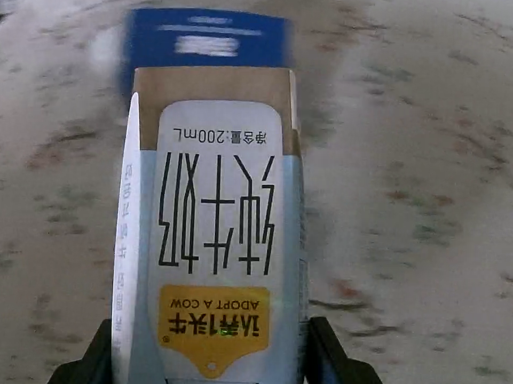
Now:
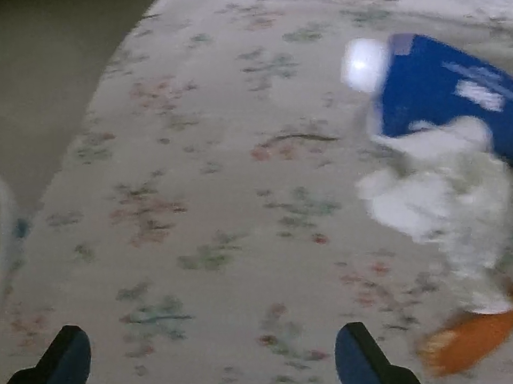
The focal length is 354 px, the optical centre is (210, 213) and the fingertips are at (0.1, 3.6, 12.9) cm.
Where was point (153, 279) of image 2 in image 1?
out of view
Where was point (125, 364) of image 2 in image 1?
out of view
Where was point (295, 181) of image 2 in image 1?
[62, 180]
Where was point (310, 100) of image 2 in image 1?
[83, 102]
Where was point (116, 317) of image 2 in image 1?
out of view
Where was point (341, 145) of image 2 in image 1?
[100, 137]
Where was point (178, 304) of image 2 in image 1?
out of view
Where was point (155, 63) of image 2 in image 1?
out of view
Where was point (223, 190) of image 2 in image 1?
[12, 202]
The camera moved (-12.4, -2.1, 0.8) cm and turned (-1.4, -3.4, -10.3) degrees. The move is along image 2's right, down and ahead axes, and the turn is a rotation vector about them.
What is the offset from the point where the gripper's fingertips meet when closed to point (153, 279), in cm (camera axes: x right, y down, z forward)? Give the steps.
Same point in image 1: out of view, so can't triangulate
Depth ≈ 19.5 cm
Right of the camera = (x - centre x) * depth / focal length = (153 - 210) * 19.5 / 354 = -3.1 cm
Down from the camera = (y - centre y) * depth / focal length = (279 - 213) * 19.5 / 354 = 3.6 cm
Offset = (right, down, depth) - fingertips = (-3.1, 3.6, 19.5) - (0.1, 3.6, 12.9) = (-3.2, 0.0, 6.6) cm
Between the fingers? no
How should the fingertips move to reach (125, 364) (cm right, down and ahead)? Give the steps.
Same point in image 1: out of view, so can't triangulate
Depth ≈ 18.1 cm
Right of the camera ≈ -4.8 cm
Down from the camera ≈ 8.5 cm
Offset = (right, down, depth) - fingertips = (-4.8, 8.5, 18.1) - (0.1, 3.6, 12.9) = (-4.9, 4.9, 5.2) cm
Between the fingers? no
